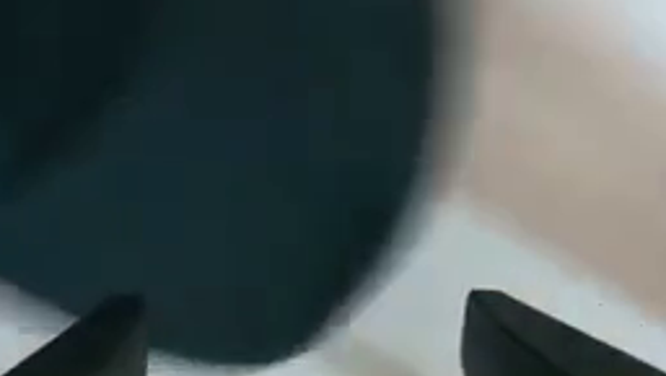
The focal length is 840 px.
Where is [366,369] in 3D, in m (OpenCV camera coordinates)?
(0.007, 0.040, 0.189)

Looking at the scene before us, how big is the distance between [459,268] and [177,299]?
0.06 m

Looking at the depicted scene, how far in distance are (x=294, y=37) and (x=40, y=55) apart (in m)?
0.04

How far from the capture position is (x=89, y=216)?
152 millimetres

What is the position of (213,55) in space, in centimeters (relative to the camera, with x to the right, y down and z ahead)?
(-2.1, -2.3, 14.2)

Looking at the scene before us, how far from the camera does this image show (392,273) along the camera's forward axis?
17.6cm

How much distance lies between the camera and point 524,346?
92 millimetres

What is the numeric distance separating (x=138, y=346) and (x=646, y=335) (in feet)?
0.45

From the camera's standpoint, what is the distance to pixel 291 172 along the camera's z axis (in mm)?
156

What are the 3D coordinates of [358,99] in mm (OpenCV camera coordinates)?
(4, -16, 151)

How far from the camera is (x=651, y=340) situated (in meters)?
0.20

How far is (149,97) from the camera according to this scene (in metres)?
0.14

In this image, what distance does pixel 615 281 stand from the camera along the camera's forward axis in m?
0.18

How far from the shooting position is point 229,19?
0.457ft

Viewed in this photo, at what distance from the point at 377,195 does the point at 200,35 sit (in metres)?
0.05

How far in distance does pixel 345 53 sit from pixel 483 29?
0.02 meters

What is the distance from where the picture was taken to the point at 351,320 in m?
0.18

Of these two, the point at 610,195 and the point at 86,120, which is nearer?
the point at 86,120

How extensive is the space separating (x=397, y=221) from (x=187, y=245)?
41 mm
